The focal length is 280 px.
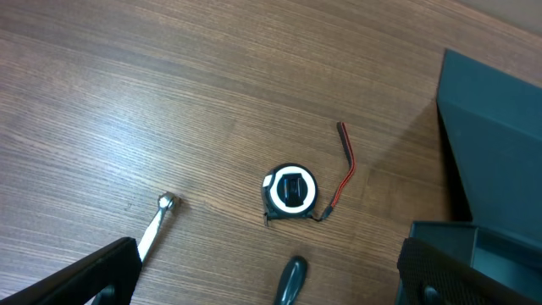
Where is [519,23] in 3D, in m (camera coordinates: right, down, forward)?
(0.367, -0.192, 0.403)

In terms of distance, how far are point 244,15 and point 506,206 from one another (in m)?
0.343

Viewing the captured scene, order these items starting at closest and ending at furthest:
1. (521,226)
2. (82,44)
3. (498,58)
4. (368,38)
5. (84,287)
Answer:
(84,287)
(521,226)
(82,44)
(368,38)
(498,58)

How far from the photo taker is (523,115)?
36.9cm

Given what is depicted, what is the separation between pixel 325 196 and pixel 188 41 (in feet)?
0.768

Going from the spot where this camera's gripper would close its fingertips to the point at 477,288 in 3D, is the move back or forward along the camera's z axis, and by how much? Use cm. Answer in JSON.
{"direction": "back", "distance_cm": 3.4}

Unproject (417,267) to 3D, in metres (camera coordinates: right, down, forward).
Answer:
(0.045, 0.035, 0.084)

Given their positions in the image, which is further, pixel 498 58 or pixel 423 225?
pixel 498 58

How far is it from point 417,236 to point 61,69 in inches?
16.64

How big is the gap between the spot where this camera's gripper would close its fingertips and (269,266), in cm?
20.0

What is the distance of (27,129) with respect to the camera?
26.7 centimetres

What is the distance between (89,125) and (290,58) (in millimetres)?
231

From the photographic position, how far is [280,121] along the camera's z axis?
1.023ft

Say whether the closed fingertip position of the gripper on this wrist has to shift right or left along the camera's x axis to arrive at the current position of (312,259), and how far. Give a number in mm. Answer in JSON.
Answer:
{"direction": "right", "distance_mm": 44}

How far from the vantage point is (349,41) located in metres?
0.349

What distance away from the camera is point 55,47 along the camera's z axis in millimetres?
288

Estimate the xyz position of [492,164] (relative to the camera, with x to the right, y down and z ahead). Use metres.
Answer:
(0.241, 0.012, 0.296)

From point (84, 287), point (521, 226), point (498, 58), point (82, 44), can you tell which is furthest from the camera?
point (498, 58)

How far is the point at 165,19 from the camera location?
0.315 meters

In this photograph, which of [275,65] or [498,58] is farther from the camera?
[498,58]

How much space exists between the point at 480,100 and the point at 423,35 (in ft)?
0.379

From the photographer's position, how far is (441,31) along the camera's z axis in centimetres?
37.7

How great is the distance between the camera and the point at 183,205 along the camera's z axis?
0.276 meters

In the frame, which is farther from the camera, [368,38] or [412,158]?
[368,38]

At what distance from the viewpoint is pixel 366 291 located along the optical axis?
0.289 metres

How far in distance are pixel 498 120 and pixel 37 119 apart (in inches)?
21.30

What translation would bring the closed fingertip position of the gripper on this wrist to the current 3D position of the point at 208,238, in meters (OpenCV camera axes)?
(-0.062, 0.051, 0.179)
